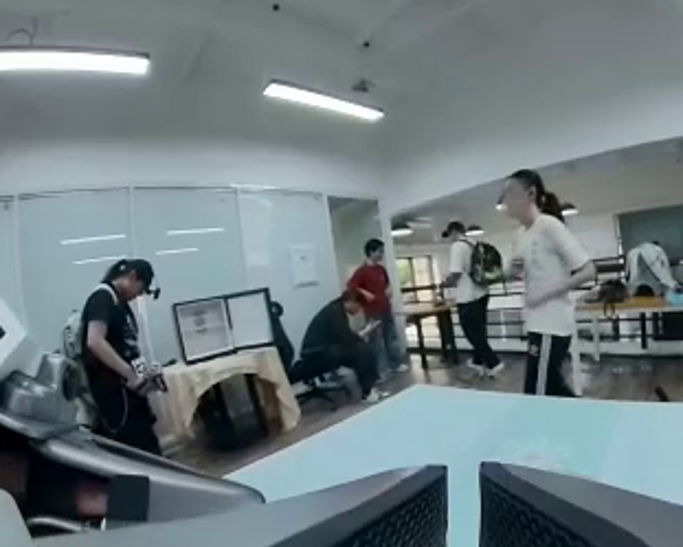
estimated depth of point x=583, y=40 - 216 cm
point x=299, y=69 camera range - 331 cm
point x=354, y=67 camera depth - 330 cm
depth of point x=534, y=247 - 126 cm
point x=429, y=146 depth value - 381 cm
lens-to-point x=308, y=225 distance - 381 cm
